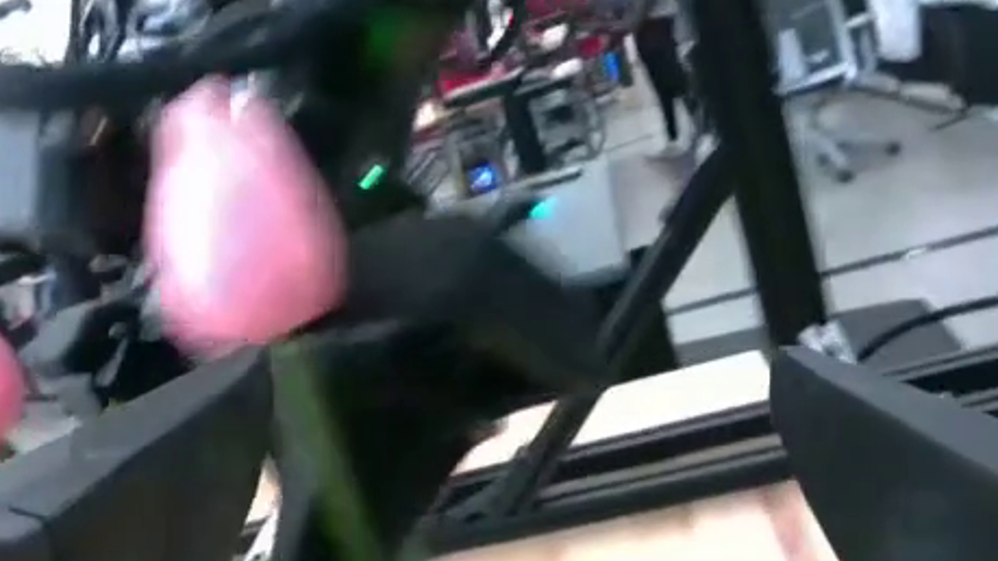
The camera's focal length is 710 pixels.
To center the pink buds seen at (231,212) on the gripper's axis, what sideways and vertical motion is required (centimetres)? No need to be exact. Digits only. Use signs: + is right and down.
[-6, -2]

Still short of the pink buds seen at (231,212) after the jaws advance 1 cm straight ahead? Return a boolean.
true

